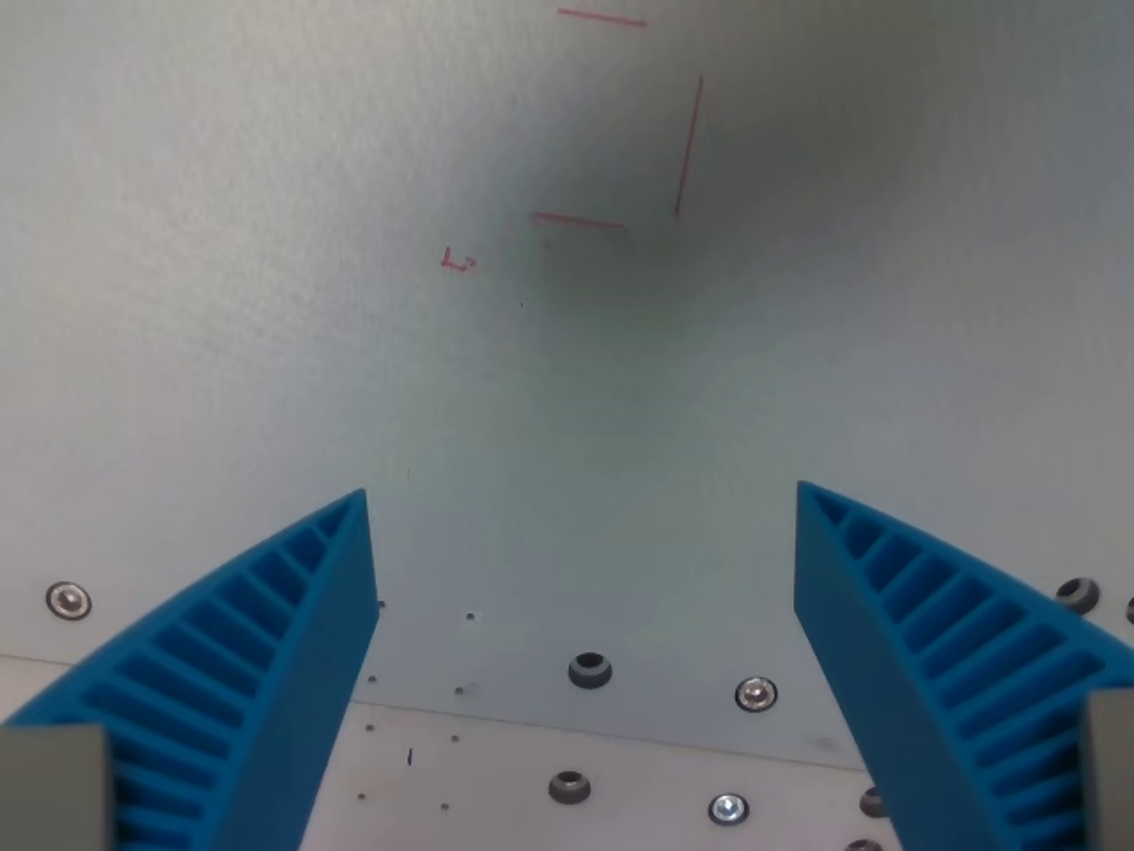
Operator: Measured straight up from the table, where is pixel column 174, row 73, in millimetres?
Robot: 0 mm.
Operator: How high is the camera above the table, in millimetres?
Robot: 374 mm.
